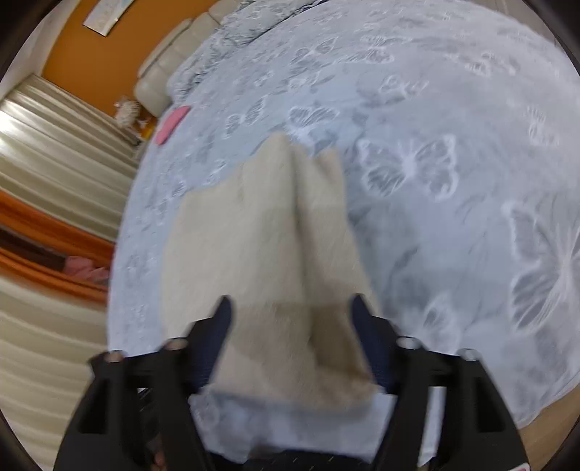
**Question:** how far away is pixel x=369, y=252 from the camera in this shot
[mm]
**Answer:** 197mm.

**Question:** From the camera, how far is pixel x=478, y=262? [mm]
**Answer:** 136mm.

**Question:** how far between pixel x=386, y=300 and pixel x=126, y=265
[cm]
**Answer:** 77.1cm.

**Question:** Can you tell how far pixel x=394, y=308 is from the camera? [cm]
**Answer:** 16.8cm.

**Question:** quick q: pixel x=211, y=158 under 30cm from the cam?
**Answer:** No.

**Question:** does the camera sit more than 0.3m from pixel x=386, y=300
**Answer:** No.

